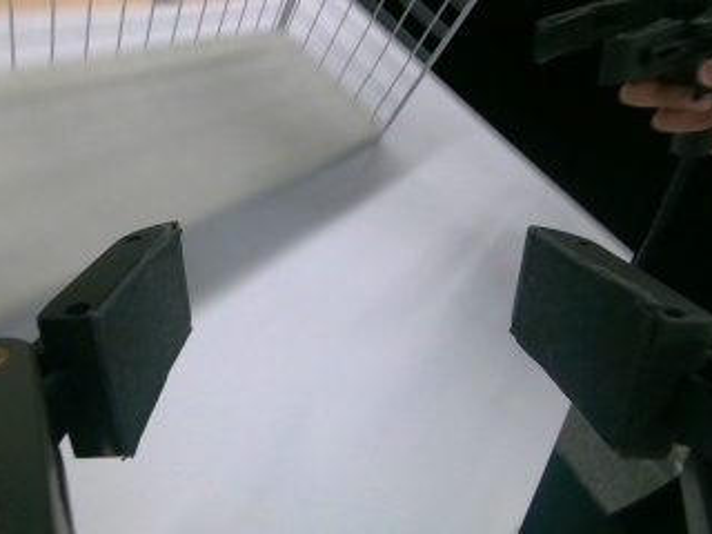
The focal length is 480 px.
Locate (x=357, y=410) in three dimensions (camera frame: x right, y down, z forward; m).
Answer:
(0.000, 0.093, 0.312)

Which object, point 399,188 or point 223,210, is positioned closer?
point 223,210

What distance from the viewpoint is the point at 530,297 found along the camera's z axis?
0.357 feet

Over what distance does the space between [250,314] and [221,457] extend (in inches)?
3.68

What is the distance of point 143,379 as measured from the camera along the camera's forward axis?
0.274 feet

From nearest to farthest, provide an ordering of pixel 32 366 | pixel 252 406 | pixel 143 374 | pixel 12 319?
pixel 32 366
pixel 143 374
pixel 12 319
pixel 252 406

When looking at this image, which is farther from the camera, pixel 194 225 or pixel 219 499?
pixel 194 225

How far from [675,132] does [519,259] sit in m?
0.20

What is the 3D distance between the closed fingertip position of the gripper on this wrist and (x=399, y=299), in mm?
286

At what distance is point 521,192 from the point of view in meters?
0.63

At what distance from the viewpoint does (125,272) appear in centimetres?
8.0

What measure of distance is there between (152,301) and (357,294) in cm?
28.9

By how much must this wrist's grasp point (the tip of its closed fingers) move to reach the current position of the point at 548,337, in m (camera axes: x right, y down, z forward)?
(0.038, 0.012, -0.009)

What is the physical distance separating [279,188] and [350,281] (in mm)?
98

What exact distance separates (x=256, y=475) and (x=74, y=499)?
0.290 feet

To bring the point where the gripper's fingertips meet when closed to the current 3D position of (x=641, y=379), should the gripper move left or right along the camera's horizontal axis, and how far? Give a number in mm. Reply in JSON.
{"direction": "right", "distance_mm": 44}

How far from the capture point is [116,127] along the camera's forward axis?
0.33 m

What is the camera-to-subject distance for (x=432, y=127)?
2.000 ft

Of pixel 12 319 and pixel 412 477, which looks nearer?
pixel 12 319

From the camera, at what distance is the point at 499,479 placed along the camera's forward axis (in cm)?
33.8

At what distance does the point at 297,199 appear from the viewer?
1.325ft

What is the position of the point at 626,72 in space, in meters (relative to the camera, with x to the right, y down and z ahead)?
(0.135, -0.098, 0.252)

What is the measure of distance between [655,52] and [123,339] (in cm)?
28.3

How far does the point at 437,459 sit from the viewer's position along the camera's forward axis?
0.32 meters

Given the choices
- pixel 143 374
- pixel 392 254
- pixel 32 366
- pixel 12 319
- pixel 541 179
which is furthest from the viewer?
pixel 541 179

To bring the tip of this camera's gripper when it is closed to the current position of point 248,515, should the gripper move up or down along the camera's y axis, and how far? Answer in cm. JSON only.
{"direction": "down", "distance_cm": 12.5}

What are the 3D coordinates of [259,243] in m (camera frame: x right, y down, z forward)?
(-0.072, -0.017, 0.353)
